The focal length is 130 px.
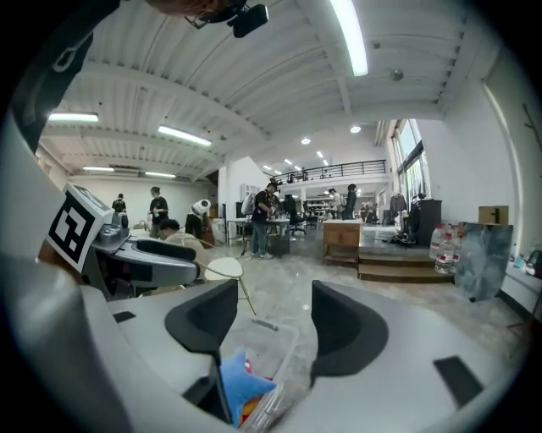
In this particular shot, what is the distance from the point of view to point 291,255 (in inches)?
102.25

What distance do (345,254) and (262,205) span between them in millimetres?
1759

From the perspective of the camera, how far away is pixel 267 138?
277.7cm

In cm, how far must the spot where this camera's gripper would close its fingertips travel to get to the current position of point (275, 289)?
155.0

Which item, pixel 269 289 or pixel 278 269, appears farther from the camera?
pixel 278 269

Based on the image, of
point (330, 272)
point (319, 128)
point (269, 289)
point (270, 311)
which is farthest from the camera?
point (319, 128)

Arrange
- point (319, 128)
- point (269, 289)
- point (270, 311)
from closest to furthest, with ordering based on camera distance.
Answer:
point (270, 311)
point (269, 289)
point (319, 128)

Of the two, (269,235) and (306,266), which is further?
(269,235)

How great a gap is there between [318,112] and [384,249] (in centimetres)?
282.8

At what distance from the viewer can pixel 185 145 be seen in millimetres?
2682

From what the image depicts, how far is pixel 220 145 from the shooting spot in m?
3.10

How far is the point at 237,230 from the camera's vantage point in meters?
3.64

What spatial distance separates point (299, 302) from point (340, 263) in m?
1.29

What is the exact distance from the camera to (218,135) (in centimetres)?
267.5

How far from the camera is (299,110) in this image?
199.9 centimetres

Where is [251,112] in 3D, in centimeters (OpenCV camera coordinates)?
(-44.2, -199.2, 202.7)

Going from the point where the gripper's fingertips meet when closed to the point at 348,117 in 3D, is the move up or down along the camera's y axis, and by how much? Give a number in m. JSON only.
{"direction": "up", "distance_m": 1.913}

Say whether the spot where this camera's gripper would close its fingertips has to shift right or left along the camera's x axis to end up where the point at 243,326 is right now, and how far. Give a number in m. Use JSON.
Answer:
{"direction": "left", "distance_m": 0.198}

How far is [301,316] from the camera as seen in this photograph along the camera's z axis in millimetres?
950

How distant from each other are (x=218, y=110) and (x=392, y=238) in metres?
4.24

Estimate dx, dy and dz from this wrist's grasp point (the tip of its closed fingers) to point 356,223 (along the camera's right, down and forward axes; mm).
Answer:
(1235, 51, 1619)

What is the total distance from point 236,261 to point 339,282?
1.31 m

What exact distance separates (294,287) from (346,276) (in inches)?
31.68

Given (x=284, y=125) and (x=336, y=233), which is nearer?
(x=336, y=233)

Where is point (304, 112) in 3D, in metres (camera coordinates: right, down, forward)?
(0.570, -2.037, 2.037)

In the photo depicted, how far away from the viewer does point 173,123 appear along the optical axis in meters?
1.90

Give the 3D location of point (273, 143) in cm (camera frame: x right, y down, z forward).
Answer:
(-2.7, -177.9, 283.8)
